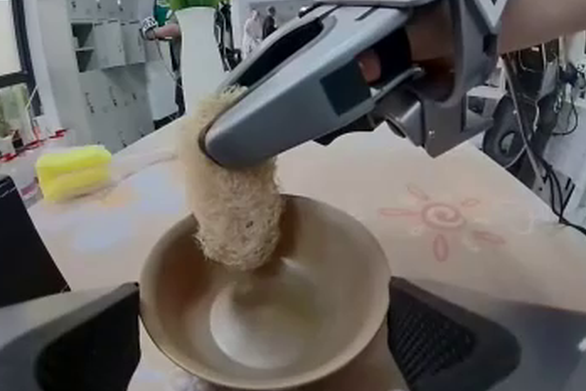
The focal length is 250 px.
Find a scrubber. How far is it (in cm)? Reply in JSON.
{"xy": [236, 206], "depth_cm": 13.0}
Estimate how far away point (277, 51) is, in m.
0.146
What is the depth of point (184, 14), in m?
0.428
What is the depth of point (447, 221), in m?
0.194
